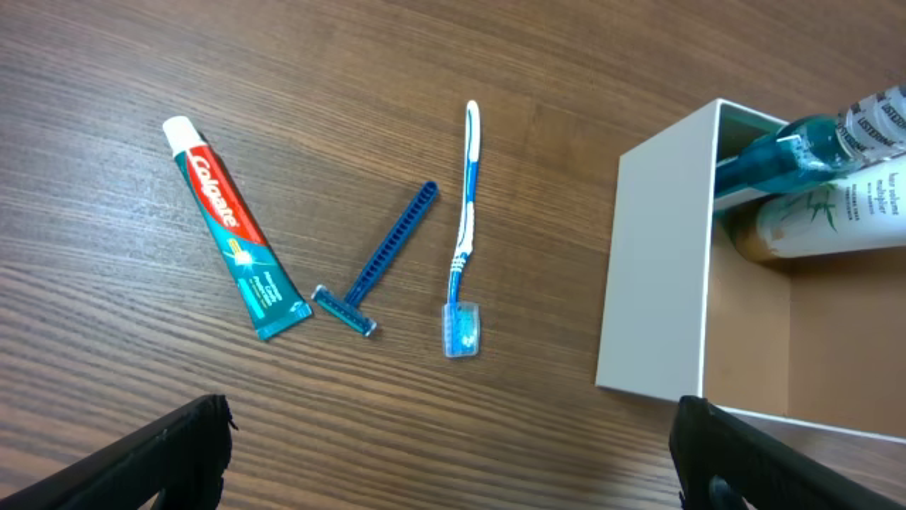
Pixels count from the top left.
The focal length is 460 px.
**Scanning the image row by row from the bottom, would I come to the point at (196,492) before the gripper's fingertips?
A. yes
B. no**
A

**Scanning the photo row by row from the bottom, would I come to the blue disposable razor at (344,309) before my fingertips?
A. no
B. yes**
A

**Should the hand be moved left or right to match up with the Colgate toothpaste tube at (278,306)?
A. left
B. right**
A

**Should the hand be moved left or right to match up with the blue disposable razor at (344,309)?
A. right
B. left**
B

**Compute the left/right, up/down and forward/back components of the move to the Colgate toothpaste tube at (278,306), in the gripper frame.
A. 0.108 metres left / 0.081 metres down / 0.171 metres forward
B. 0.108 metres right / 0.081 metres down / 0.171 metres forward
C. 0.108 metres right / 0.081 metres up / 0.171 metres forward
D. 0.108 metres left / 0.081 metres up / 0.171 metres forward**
A

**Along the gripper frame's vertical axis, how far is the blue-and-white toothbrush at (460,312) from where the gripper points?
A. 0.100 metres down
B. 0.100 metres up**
A

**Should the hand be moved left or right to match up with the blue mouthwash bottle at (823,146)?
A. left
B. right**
B

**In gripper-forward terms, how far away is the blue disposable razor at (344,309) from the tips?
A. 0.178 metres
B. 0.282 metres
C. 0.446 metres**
A

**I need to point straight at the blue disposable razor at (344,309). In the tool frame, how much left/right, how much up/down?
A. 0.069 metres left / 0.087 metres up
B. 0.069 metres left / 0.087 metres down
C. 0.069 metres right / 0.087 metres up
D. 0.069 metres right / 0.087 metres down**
B

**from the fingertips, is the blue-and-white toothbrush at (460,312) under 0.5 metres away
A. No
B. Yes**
B

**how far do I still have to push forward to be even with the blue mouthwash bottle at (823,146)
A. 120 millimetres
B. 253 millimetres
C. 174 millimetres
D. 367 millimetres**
C

